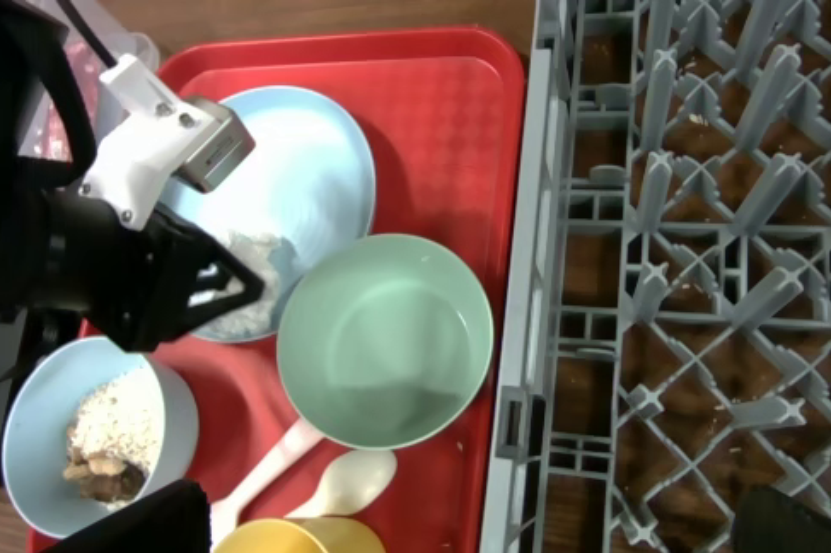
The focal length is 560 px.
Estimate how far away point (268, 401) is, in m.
0.362
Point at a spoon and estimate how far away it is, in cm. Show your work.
Location: (360, 471)
Edges: (324, 471), (362, 508)
Span in pixels = sqrt((362 - 324)**2 + (508 - 471)**2) = 53 px
Physical span ~ 3.2 cm
Distance from the camera = focal length * physical span / span in pixels = 560 * 3.2 / 53 = 33.8 cm
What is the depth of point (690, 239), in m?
0.316
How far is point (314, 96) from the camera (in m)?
0.390
